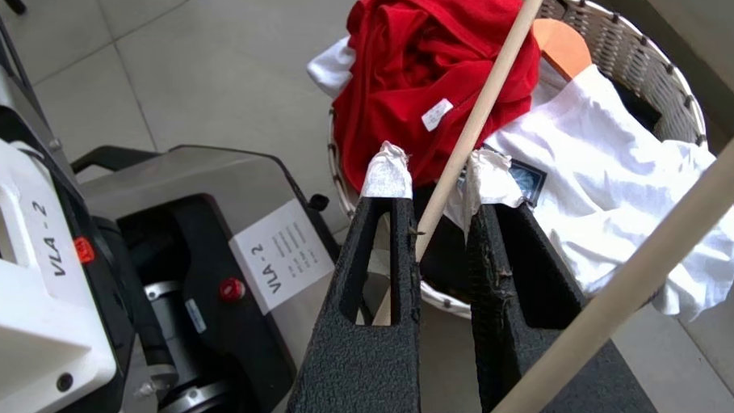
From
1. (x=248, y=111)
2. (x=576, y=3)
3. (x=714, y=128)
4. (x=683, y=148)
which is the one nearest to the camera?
(x=683, y=148)

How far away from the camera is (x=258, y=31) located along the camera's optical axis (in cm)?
102.4

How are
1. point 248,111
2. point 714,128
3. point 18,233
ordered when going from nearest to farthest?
point 18,233, point 714,128, point 248,111

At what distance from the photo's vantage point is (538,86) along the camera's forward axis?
53.8cm

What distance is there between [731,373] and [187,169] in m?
0.770

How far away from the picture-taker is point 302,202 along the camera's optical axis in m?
0.626

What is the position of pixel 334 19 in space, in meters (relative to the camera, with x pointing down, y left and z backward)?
(-0.355, 0.061, -0.992)

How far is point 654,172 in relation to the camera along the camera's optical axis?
443 mm

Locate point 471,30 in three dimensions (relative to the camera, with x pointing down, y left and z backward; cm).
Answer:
(-16.2, -9.7, -47.5)

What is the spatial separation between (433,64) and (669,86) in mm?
233

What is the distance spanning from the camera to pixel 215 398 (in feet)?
2.142

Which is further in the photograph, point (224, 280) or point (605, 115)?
point (224, 280)

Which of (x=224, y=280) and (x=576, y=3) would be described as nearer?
(x=576, y=3)

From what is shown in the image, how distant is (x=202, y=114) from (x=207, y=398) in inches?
21.45

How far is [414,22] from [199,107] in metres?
0.652

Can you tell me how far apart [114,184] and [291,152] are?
31.3 cm

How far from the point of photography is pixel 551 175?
0.472m

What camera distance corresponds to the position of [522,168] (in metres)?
0.486

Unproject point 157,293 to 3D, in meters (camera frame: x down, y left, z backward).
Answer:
(0.111, 0.268, -0.692)

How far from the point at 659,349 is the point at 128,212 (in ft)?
2.410

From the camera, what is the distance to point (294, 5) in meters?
1.021

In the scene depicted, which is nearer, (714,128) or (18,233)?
(18,233)

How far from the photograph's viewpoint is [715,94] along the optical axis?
75.1 cm
